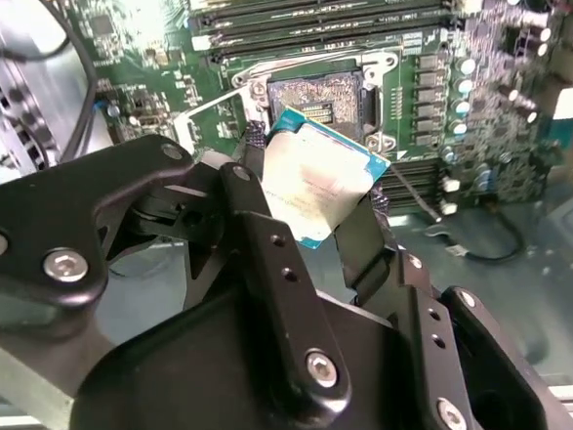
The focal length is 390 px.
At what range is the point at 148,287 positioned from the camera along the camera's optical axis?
0.278 m

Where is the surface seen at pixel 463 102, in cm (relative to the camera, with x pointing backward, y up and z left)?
(-24.4, 7.1, -11.1)

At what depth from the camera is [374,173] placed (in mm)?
144

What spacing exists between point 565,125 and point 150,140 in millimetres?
263

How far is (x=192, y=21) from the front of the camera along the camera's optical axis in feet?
0.678

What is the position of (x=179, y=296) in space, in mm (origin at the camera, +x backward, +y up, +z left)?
(-267, -56, 74)

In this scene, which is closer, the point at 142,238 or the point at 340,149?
the point at 142,238

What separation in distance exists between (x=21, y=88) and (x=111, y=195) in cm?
24.9

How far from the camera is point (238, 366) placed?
0.209ft

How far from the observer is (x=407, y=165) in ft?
0.910

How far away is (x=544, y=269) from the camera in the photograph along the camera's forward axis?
0.242 meters

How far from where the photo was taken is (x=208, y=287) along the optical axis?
95mm

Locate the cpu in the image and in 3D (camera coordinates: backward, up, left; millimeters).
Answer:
(322, 175), at (-144, 15, -13)

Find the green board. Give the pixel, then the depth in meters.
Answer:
(135, 63), 0.237 meters

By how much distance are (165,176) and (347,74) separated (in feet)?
0.575

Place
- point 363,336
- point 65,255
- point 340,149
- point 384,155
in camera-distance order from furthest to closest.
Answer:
point 384,155, point 340,149, point 363,336, point 65,255

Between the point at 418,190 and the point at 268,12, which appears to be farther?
the point at 418,190

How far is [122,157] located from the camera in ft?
0.296

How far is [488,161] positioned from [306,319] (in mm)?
256
